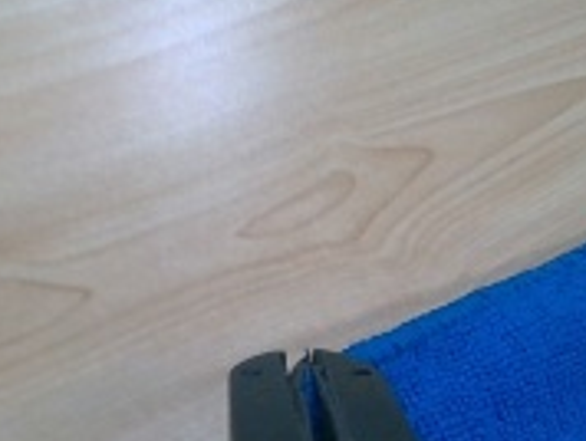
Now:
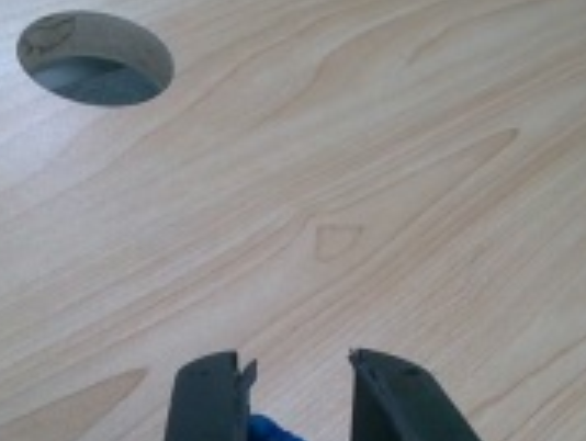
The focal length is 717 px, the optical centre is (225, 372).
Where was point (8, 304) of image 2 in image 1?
[491, 26]
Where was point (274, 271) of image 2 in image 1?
out of view
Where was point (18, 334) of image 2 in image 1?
[504, 45]
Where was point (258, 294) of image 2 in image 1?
out of view
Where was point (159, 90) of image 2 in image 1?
out of view
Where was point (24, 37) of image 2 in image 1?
out of view
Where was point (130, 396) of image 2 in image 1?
out of view
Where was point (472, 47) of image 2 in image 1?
out of view
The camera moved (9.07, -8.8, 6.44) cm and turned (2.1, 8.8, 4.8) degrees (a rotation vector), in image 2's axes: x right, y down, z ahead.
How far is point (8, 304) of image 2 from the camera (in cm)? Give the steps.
Same point in image 1: (491, 26)
Lens distortion: small
With the camera's turn undone = (491, 26) rotated by (-2.1, -8.8, -4.8) degrees = (342, 56)
Disparity in x = 342 − 8 = 334 px
Pixels from centre = 342 − 225 = 117 px
Depth = (focal length × move right − pixels from centre × move ahead) / disparity = (717 × 9.07 − 117 × 6.44) / 334 = (6503.19 − 753.48) / 334 = 5749.71 / 334 = 17.2 cm
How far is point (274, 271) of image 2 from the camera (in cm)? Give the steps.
Same point in image 1: out of view, so can't triangulate
Depth by eye ≈ 19.5 cm
